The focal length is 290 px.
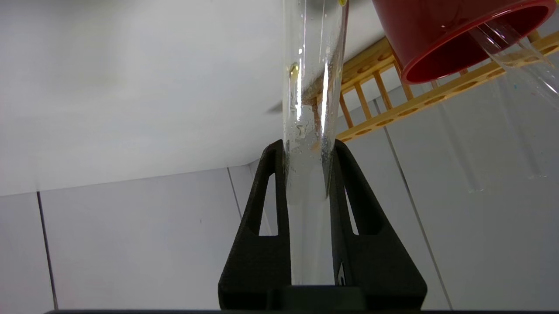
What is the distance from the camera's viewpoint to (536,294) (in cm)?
41.3

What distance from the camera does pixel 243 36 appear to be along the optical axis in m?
0.243

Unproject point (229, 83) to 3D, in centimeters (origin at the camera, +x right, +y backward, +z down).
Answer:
(-5.9, -31.8, -8.6)

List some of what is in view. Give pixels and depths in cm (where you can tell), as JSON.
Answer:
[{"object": "clear test tube", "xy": [312, 87]}, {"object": "dark-red cup", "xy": [436, 34], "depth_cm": 15.0}]

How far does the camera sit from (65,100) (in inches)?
9.61

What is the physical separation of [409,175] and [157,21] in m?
0.475

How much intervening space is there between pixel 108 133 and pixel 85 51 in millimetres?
166

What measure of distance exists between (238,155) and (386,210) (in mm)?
345

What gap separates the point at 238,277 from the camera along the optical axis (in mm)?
79

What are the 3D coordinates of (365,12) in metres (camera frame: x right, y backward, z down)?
(0.078, -0.262, -0.137)

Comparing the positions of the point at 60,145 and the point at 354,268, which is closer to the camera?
the point at 354,268

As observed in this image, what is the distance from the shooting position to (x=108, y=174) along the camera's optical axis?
1.684ft

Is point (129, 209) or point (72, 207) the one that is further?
point (129, 209)

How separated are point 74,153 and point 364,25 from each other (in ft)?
1.253

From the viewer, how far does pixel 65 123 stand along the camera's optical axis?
28.3 centimetres

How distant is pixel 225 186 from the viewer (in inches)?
29.59

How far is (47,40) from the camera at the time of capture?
0.178 m

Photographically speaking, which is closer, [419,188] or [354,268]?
[354,268]
